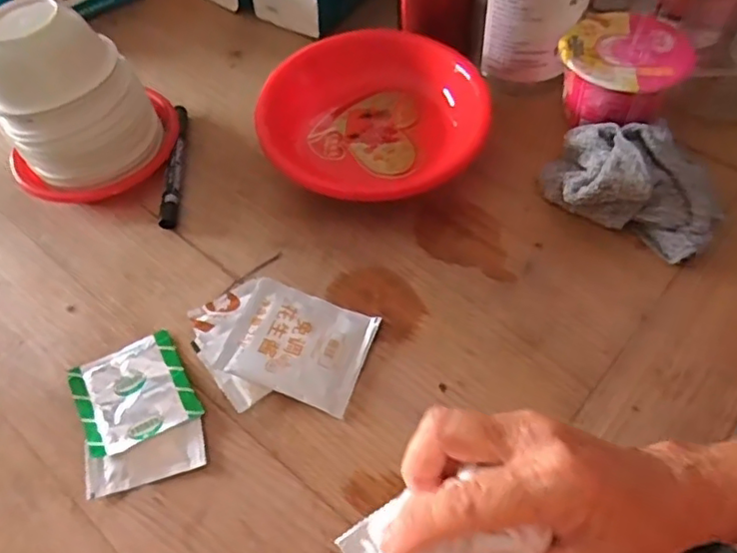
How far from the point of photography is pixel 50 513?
0.389 m

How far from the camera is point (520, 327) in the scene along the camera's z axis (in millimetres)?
435

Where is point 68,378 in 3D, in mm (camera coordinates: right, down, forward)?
(-213, 73, 433)

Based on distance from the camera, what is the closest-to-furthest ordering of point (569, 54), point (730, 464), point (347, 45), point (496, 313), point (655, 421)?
point (730, 464) → point (655, 421) → point (496, 313) → point (569, 54) → point (347, 45)

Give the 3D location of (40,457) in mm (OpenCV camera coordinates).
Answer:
(-220, 121, 409)

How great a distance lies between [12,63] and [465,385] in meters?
0.404

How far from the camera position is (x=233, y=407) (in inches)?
16.43

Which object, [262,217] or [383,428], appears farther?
[262,217]

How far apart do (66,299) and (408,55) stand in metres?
0.357

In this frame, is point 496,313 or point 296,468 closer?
point 296,468

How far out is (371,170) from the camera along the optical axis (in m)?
0.510

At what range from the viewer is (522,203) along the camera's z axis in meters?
0.498

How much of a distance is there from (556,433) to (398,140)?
0.334 meters

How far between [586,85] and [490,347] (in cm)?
22.4

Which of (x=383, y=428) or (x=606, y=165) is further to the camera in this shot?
(x=606, y=165)

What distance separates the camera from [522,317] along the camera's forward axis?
1.442ft

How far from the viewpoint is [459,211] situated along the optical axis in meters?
0.497

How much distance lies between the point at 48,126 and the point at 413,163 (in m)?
0.291

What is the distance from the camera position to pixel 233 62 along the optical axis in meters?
0.614

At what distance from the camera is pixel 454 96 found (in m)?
0.520

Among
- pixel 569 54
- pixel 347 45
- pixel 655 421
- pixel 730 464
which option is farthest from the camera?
pixel 347 45

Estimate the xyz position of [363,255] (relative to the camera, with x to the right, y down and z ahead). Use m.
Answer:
(-0.004, -0.017, 0.478)

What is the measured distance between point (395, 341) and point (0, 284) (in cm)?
32.1
